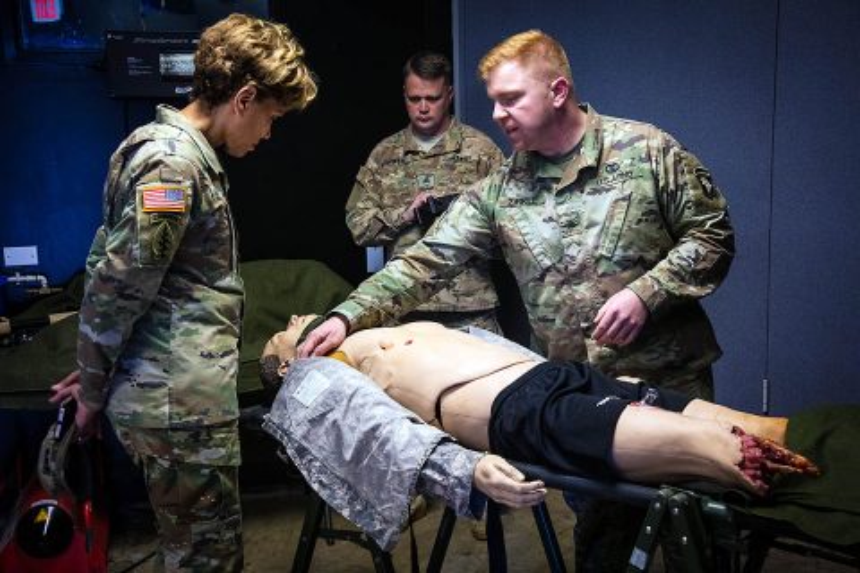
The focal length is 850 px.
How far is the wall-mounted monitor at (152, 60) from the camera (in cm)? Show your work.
Opposite edges: (104, 63), (194, 63)
True span ≈ 35.2 cm
Span in the image = 194 − 104 = 90 px
Depth = focal length × true span ÷ span in the image = 850 × 35.2 ÷ 90 = 332.4 cm
